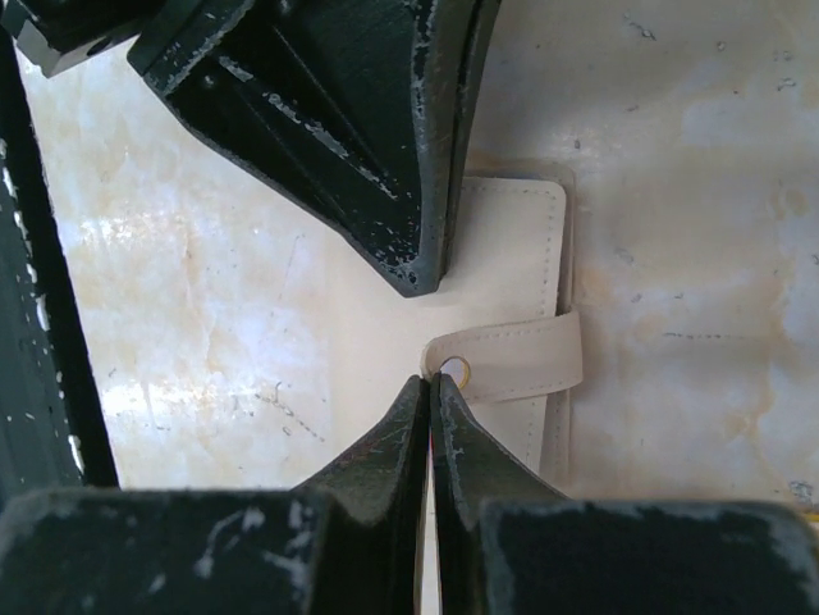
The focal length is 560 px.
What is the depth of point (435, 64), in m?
0.095
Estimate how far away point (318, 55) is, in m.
0.112
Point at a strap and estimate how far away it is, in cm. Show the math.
Position in the image: (522, 358)
Endpoints: (497, 325), (510, 399)
Apparent size = √((510 − 497)² + (399 − 325)²) = 75 px
True size ≈ 2.1 cm
Depth = focal length × true size / apparent size = 560 × 2.1 / 75 = 15.7 cm
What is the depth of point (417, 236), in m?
0.137
